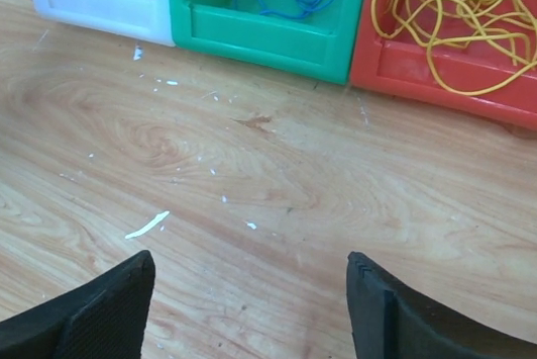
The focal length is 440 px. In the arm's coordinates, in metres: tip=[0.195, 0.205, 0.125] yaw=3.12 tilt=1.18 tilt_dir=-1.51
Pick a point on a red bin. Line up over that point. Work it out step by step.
Red bin: at (491, 99)
Where the gripper would land: (298, 298)
Error right in the picture ≈ 0.111 m
Error up in the picture ≈ 0.097 m
Picture right, in the arm's axes = (cos(yaw), sin(yaw)) = (cos(3.12), sin(3.12)) = (-1.000, 0.022)
Picture up, in the arm's axes = (-sin(yaw), cos(yaw)) = (-0.022, -1.000)
Move = error right * picture right + error up * picture up = 0.111 * (-1.000, 0.022) + 0.097 * (-0.022, -1.000) = (-0.113, -0.095) m
New position = tip + move = (0.195, 0.205) + (-0.113, -0.095) = (0.082, 0.110) m
Length of the move = sqrt((-0.113)^2 + (-0.095)^2) = 0.148 m
Lined up already (within 0.02 m)? 0.148 >= 0.02, so no
